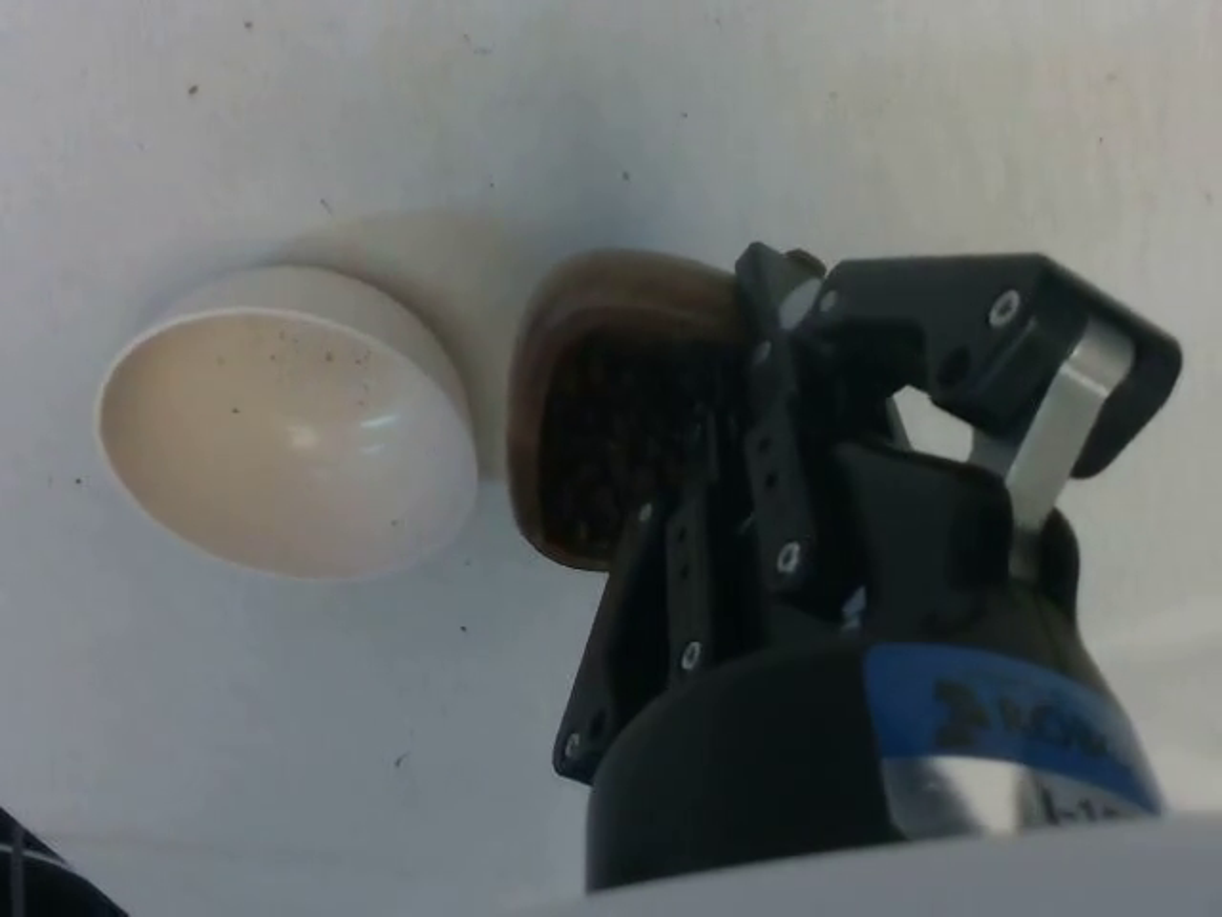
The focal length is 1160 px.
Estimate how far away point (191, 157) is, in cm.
36.0
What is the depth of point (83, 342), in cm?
41.1
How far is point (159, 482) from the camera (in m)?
0.393
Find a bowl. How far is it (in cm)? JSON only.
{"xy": [289, 446], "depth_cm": 42.4}
